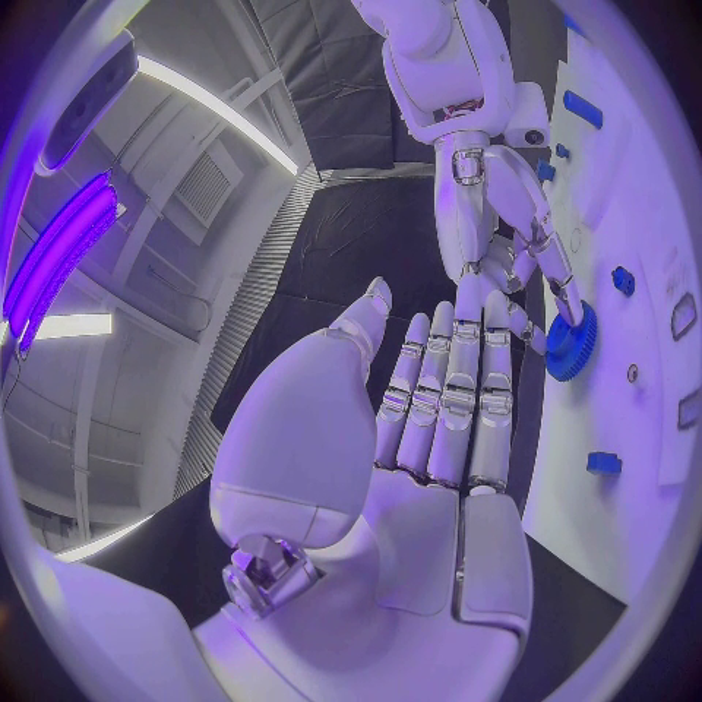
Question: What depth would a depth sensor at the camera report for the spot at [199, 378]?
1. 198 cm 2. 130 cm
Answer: 2. 130 cm

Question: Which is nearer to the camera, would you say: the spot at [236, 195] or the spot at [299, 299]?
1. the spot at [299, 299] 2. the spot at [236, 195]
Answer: 1. the spot at [299, 299]

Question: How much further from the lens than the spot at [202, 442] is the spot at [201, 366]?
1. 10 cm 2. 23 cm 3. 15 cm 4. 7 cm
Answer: 2. 23 cm

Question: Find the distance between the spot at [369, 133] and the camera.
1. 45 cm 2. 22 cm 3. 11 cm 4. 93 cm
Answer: 4. 93 cm

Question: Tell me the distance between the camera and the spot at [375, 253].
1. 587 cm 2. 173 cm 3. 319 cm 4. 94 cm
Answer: 4. 94 cm

